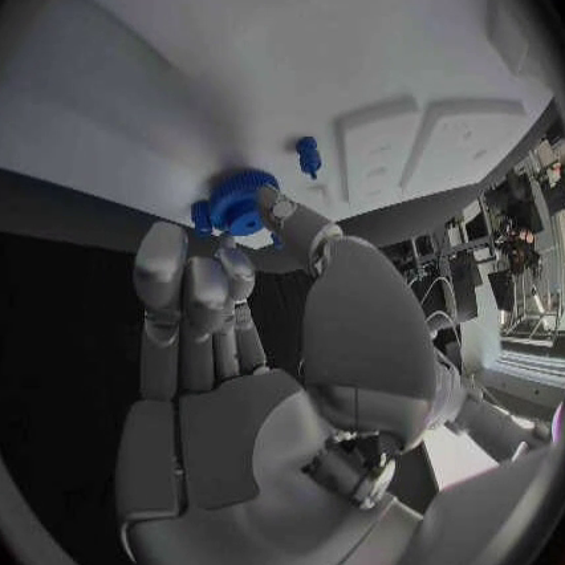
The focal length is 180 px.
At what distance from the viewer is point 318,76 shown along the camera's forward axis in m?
0.06

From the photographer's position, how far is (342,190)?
167mm

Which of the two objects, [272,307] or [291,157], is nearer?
[291,157]

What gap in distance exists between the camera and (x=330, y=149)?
0.356 ft

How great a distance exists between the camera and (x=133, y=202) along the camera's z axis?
0.349ft

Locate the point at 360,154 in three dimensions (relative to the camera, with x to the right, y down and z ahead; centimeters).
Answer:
(5.6, -7.1, 10.7)

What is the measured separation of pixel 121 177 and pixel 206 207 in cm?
7.2

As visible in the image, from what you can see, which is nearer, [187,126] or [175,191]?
[187,126]

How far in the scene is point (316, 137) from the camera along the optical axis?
9.7 centimetres

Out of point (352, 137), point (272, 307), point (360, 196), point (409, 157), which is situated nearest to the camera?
point (352, 137)

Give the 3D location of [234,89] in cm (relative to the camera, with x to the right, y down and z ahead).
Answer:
(-2.0, -6.8, 5.8)

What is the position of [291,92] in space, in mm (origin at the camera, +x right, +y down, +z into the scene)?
(5, -72, 65)

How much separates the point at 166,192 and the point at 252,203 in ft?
0.23

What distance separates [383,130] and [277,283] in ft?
5.46

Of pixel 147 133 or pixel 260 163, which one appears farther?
pixel 260 163

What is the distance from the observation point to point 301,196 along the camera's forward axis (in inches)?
6.62

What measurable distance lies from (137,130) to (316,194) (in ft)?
0.51

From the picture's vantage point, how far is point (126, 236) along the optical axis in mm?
160

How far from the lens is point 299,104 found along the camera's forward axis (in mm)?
72

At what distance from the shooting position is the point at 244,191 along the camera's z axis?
11.6 cm

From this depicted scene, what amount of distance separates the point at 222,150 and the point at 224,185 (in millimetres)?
25

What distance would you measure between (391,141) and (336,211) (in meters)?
0.12

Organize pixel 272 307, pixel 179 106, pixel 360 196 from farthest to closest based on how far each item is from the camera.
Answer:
pixel 272 307 → pixel 360 196 → pixel 179 106
